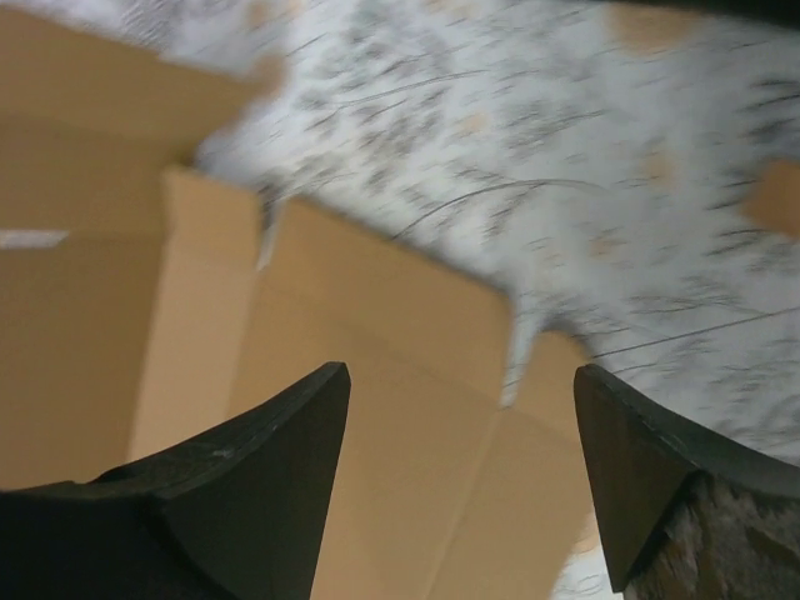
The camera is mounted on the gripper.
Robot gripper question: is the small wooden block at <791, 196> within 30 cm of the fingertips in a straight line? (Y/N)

Y

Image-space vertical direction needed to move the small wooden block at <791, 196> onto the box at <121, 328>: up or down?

Down

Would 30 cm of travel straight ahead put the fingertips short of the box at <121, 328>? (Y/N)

N

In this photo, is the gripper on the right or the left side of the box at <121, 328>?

Right

